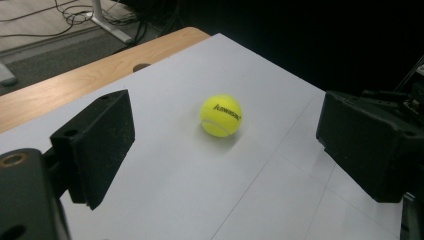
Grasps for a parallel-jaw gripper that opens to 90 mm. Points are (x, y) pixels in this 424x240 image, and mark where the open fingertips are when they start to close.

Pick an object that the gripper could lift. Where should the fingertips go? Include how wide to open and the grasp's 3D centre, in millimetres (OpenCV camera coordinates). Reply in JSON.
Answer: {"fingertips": [[199, 102], [244, 134]], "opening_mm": 90, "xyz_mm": [14, -4, 342]}

